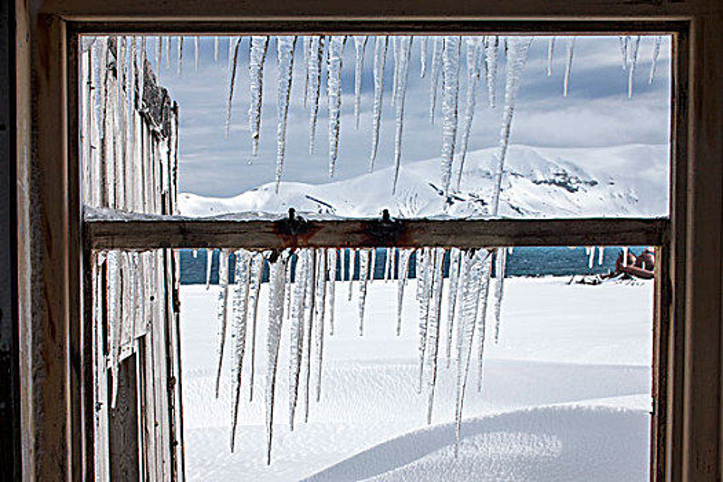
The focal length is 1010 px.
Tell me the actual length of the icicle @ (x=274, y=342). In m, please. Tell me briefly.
Looks like 0.32m.
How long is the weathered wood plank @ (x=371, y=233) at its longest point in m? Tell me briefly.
Somewhere around 0.82m.
